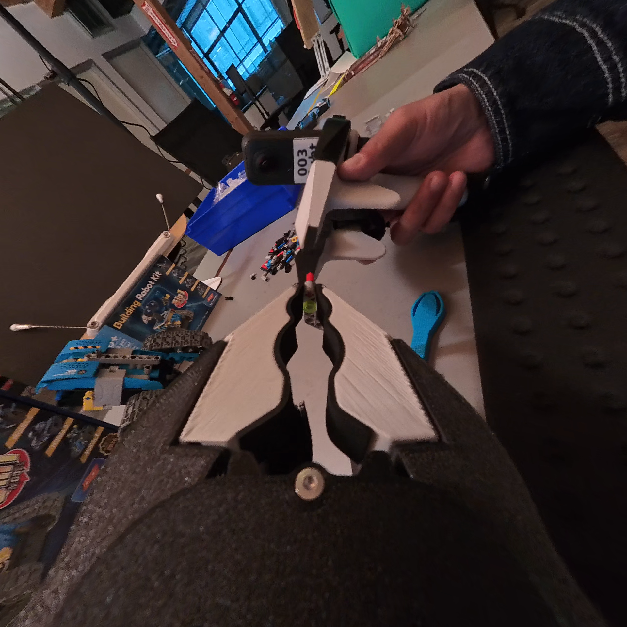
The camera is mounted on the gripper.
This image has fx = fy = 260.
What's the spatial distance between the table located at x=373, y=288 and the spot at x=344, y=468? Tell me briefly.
Around 0.168 metres, point to point.
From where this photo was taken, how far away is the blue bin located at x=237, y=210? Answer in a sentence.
I'd estimate 0.562 metres.
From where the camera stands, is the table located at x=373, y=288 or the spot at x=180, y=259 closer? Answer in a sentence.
It looks like the table located at x=373, y=288 is nearer.
